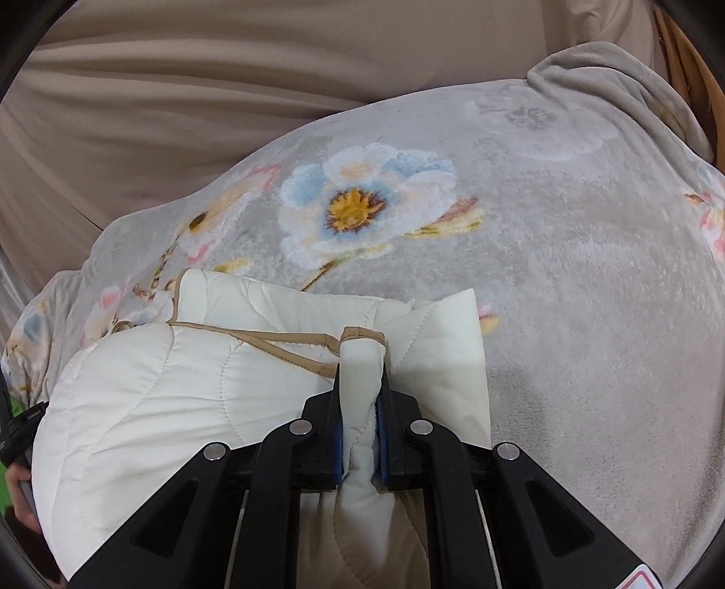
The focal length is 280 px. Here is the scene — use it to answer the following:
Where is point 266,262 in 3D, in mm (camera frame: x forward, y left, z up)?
(232, 84, 35)

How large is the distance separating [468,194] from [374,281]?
0.106 m

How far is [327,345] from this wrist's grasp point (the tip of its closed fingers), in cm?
3.1

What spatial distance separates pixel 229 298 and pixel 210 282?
0.029 m

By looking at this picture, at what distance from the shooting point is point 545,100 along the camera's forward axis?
0.783ft

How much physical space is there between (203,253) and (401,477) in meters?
0.288

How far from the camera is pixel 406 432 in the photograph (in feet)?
0.252

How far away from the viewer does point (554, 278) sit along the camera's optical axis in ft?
0.456

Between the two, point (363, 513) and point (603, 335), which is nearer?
point (363, 513)

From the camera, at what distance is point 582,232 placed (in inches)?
5.87

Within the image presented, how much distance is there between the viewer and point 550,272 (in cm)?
14.2

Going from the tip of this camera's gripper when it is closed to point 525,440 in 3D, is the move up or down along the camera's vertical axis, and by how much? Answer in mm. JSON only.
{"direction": "down", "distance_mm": 24}

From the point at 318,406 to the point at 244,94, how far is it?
0.425 metres

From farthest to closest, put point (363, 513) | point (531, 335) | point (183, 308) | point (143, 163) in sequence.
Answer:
point (143, 163) > point (183, 308) > point (531, 335) > point (363, 513)

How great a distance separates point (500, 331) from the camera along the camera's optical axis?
13.4 cm

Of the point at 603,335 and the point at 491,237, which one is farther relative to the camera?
the point at 491,237

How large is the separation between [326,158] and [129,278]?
12.80 inches

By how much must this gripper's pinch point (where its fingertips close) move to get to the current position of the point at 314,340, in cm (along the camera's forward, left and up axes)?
(2.3, 2.8, 1.6)

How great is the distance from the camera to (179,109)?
0.916 ft

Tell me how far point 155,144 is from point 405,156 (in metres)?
0.408

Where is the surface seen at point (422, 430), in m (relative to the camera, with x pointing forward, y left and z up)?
(0.076, -0.017, -0.037)

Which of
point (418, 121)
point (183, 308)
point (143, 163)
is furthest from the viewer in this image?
point (143, 163)

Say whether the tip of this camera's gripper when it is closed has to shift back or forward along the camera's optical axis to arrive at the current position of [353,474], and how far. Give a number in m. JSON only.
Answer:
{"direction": "back", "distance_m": 0.046}

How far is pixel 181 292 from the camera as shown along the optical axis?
0.195 m

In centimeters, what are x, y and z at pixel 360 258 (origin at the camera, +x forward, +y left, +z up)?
(20.0, 0.2, 3.2)

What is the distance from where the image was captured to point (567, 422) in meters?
0.095

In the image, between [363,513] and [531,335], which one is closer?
[363,513]
